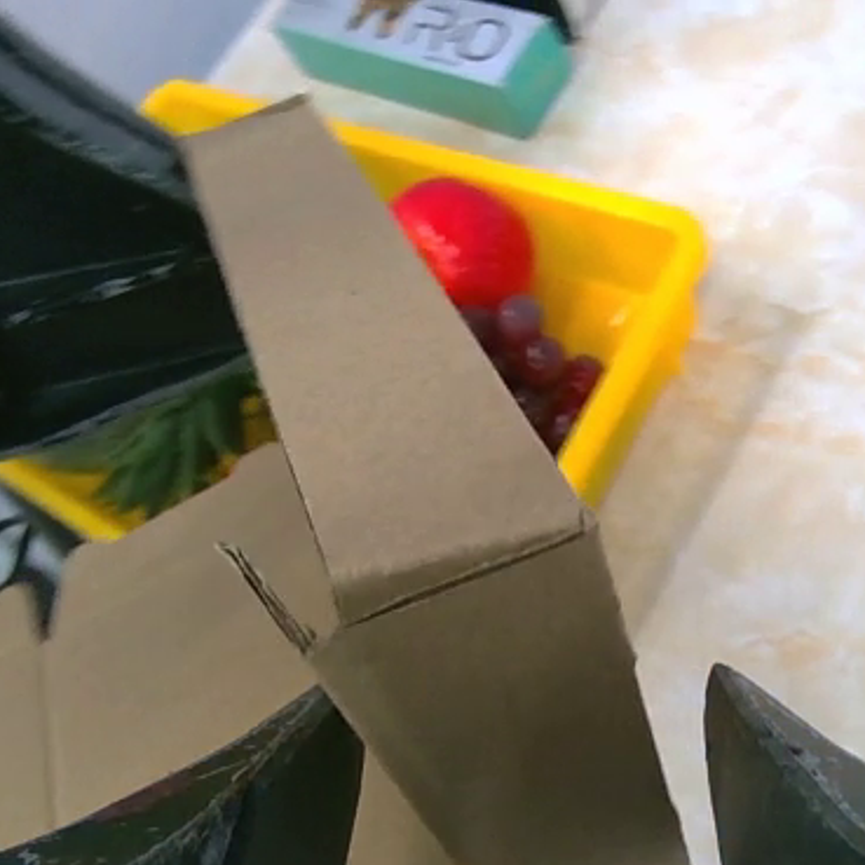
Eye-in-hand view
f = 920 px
To protect a centred gripper from the yellow plastic tray at (617,254), on which side should a bumper pad go, left or right?

right

If you kept only the pixel columns with index below width / 2, would the part of the yellow plastic tray at (617,254) still be visible?

no

